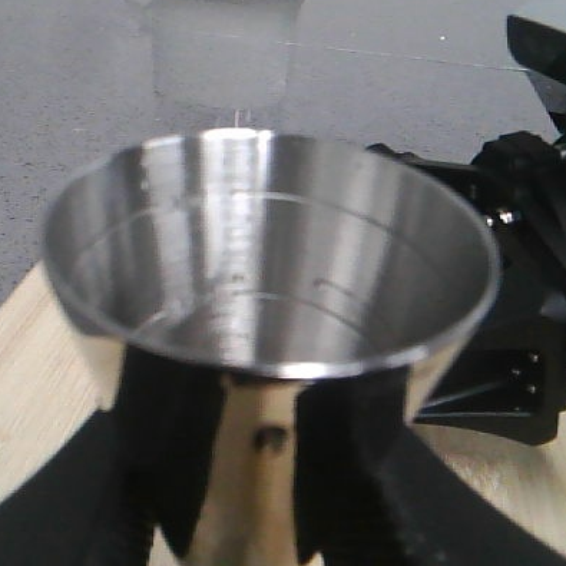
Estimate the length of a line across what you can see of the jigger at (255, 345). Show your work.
Real size ≈ 4.2 cm
Edges: (105, 403), (495, 254)
Size in the image = √((495 − 105)² + (403 − 254)²) = 417 px
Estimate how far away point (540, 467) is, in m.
0.24
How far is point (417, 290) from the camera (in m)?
0.09
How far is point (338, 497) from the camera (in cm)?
7.5
